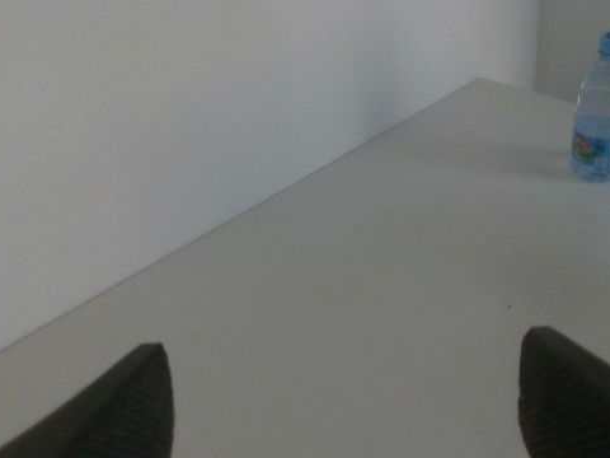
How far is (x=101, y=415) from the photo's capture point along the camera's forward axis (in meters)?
0.089

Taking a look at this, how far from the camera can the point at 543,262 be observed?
1.877 feet

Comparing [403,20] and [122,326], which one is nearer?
[122,326]

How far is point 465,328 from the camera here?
530 millimetres

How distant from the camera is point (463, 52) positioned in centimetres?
87.2

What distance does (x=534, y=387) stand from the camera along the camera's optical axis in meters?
0.109

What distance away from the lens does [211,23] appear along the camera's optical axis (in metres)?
0.619

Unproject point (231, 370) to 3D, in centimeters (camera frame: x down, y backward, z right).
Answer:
(13.5, -55.4, -6.9)

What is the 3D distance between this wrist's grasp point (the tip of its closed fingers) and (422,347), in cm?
42.4

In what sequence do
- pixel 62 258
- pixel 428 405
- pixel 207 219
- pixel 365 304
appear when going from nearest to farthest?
pixel 428 405 → pixel 365 304 → pixel 62 258 → pixel 207 219

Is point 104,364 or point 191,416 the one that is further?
point 104,364

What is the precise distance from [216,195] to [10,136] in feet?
0.777

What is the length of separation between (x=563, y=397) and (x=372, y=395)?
0.414 m

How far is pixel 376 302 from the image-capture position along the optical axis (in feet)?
1.909

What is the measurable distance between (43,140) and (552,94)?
0.840 m

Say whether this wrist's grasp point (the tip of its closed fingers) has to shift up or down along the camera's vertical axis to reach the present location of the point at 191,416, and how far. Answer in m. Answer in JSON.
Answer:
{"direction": "down", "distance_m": 0.137}

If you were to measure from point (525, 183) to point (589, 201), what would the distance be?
0.251ft

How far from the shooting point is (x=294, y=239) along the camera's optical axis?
0.694m

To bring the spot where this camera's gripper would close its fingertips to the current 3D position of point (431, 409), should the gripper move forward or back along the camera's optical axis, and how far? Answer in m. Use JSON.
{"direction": "forward", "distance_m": 0.353}

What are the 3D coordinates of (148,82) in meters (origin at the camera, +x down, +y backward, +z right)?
(-0.152, -0.606, -0.162)

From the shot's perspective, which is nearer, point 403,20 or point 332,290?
point 332,290

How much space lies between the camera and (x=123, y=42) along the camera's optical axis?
57.6cm

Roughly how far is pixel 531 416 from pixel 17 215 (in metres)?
0.582

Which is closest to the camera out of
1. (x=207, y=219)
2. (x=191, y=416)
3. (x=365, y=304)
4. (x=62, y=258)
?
(x=191, y=416)

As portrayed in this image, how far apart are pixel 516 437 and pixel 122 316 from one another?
43.0cm

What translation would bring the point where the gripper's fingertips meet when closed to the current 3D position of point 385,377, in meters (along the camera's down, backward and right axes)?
(0.100, -0.387, 0.061)

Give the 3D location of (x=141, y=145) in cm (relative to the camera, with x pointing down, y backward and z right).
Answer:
(-9.0, -63.3, -17.6)
